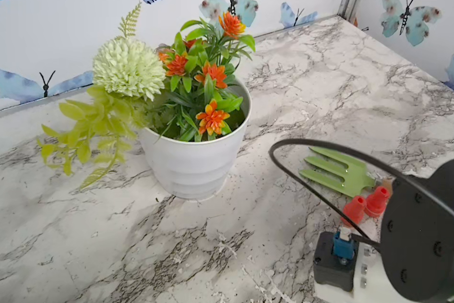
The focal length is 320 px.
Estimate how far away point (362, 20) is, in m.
0.855
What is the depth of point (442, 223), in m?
0.133
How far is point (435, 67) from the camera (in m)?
0.759
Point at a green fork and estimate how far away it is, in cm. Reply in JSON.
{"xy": [344, 176], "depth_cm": 46.2}
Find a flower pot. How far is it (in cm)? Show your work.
Location: (190, 166)
Edge pixels: (153, 173), (245, 129)
Size in pixels = sqrt((245 - 153)**2 + (173 - 129)**2) = 102 px
Real size ~ 11.7 cm
Depth = focal length * real size / size in pixels = 320 * 11.7 / 102 = 36.7 cm
